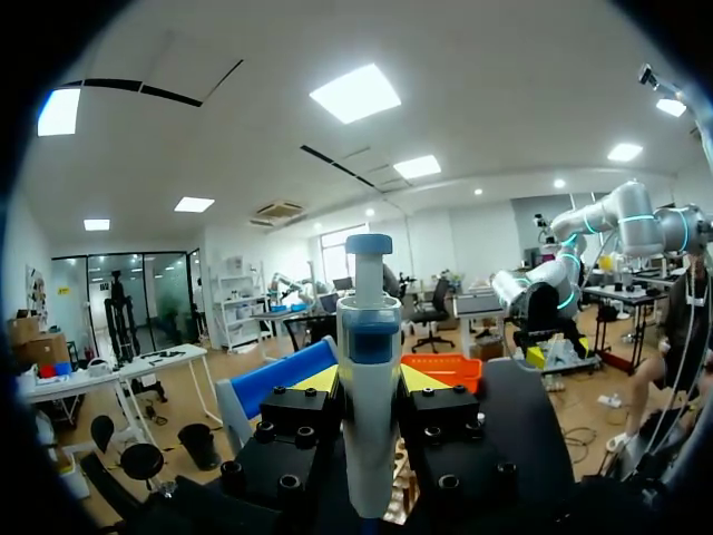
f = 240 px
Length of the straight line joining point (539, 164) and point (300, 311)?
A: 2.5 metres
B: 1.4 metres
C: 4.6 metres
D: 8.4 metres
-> C
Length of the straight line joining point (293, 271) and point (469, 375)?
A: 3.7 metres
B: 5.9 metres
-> B
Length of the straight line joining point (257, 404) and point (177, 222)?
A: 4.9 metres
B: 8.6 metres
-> A
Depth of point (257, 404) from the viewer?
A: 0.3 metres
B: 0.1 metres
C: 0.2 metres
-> A
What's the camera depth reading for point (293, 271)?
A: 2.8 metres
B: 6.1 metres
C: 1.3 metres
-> B
